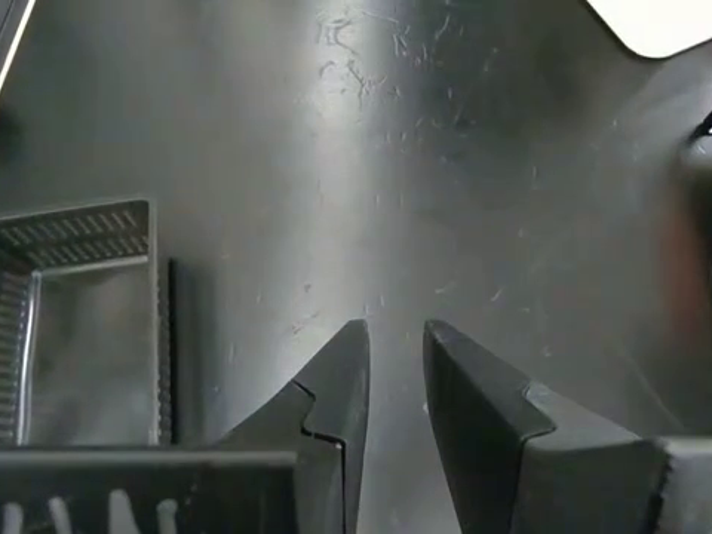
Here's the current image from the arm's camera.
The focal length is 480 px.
what is distance of the surface at 300,123 to the camera
Roughly 34.6 centimetres.
Which one is closer up, the surface at 472,508 or the surface at 116,439?
Should be the surface at 472,508.
Compared with the surface at 114,365, is the surface at 132,117 closer to the camera? Return a boolean.
False
Q: distance between the surface at 114,365 and the surface at 472,508?
Around 26.9 centimetres, point to point.
